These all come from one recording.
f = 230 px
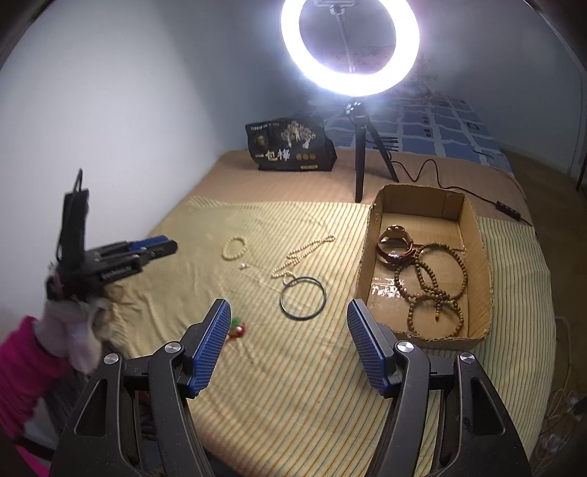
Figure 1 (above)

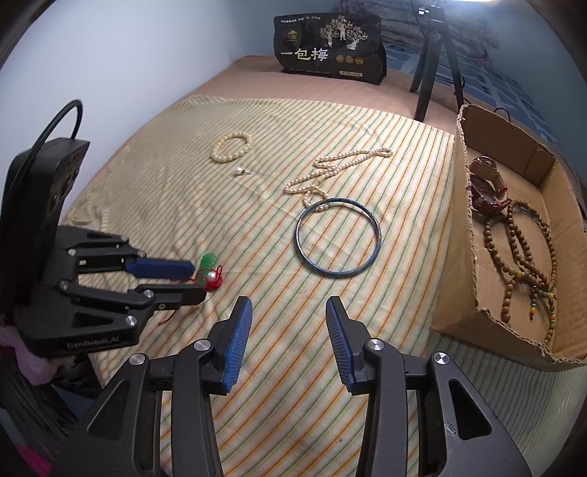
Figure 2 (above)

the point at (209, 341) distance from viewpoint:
7.6 cm
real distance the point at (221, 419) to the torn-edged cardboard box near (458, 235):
21.1 cm
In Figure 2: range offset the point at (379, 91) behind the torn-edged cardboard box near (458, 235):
19.5 cm
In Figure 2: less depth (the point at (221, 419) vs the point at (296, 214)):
the point at (221, 419)
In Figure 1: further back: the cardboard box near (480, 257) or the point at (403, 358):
the cardboard box near (480, 257)
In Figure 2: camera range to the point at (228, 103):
35.0 cm
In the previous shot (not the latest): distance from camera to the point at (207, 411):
24.1 cm
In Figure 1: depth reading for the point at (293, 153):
56.4 cm
